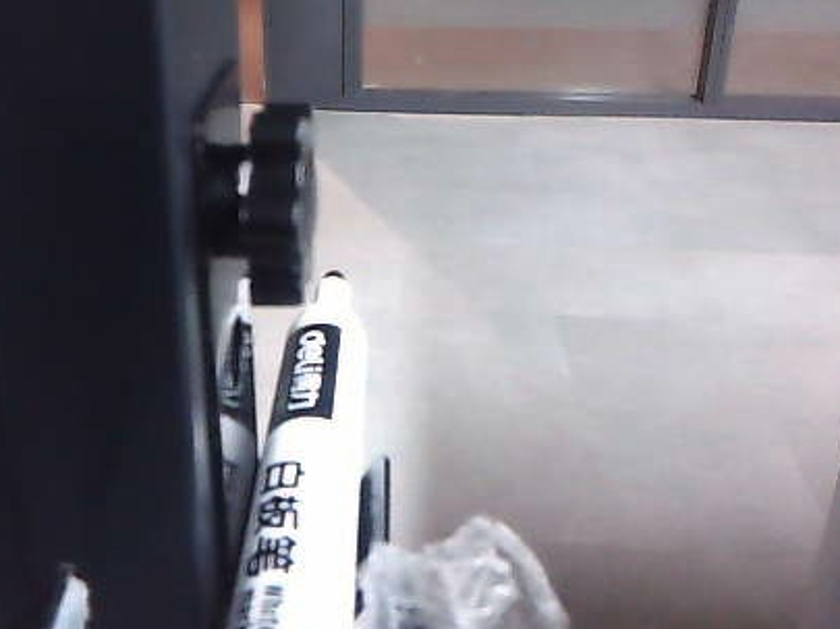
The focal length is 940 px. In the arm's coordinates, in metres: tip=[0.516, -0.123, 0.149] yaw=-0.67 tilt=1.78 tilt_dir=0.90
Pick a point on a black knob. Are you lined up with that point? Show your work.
Black knob: at (266, 200)
Going straight down, the gripper lands at: (228, 578)
Offset right in the image: about 0.005 m
Offset up in the image: about 0.010 m
Image right, in the arm's axes = (cos(yaw), sin(yaw)) = (cos(-0.67), sin(-0.67)) = (0.784, -0.621)
Image up, in the arm's axes = (-sin(yaw), cos(yaw)) = (0.621, 0.784)
Move = offset right * image right + offset up * image up = 0.005 * (0.784, -0.621) + 0.010 * (0.621, 0.784) = (0.010, 0.005) m
Target = tip + move = (0.516, -0.123) + (0.010, 0.005) = (0.526, -0.118) m
Length of the move = sqrt(0.010^2 + 0.005^2) = 0.011 m
Lined up (within 0.02 m)? 0.011 < 0.02, so yes
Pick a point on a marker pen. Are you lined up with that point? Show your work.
Marker pen: at (301, 486)
Going straight down, the gripper lands at: (228, 578)
Offset right in the image: about 0.007 m
Offset up in the image: about 0.023 m
Image right, in the arm's axes = (cos(yaw), sin(yaw)) = (cos(-0.67), sin(-0.67)) = (0.784, -0.621)
Image up, in the arm's axes = (-sin(yaw), cos(yaw)) = (0.621, 0.784)
Move = offset right * image right + offset up * image up = 0.007 * (0.784, -0.621) + 0.023 * (0.621, 0.784) = (0.020, 0.014) m
Target = tip + move = (0.516, -0.123) + (0.020, 0.014) = (0.536, -0.109) m
Length of the move = sqrt(0.020^2 + 0.014^2) = 0.024 m
Lined up (within 0.02 m)? 0.024 >= 0.02, so no
